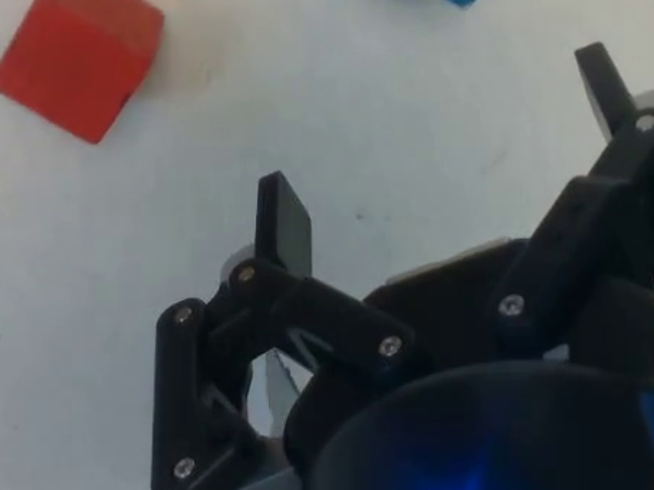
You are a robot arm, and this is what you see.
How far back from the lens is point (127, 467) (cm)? ~57.4 centimetres
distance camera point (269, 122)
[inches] ~16.8 inches
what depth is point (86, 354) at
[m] ~0.512 metres
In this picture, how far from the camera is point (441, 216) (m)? ~0.464 metres
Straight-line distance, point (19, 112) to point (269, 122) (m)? ~0.118 metres
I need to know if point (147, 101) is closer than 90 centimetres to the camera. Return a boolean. true
